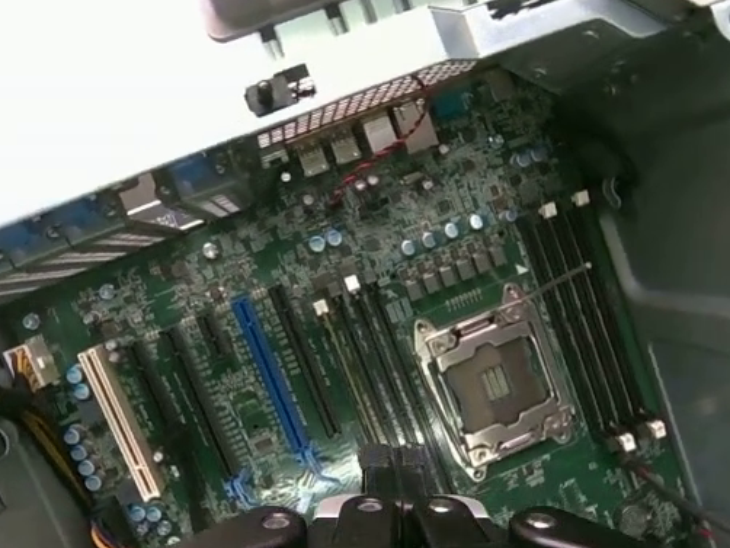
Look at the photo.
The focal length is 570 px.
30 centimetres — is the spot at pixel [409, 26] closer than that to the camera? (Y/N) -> Y
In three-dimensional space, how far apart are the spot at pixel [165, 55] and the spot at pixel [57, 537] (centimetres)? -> approximately 25.8 centimetres
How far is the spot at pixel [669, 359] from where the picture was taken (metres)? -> approximately 0.326 metres
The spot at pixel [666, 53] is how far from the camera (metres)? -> approximately 0.237 metres
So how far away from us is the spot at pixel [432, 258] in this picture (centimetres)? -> approximately 33.0 centimetres
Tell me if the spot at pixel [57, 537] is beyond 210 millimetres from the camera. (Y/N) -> Y
